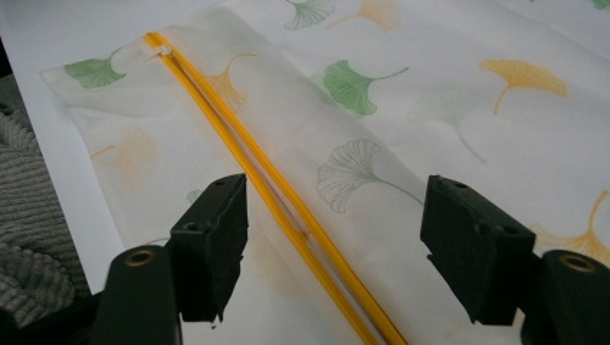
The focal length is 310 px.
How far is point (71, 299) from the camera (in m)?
0.20
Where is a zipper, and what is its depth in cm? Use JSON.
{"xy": [232, 131], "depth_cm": 21.0}
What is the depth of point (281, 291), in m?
0.16
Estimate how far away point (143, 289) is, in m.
0.06
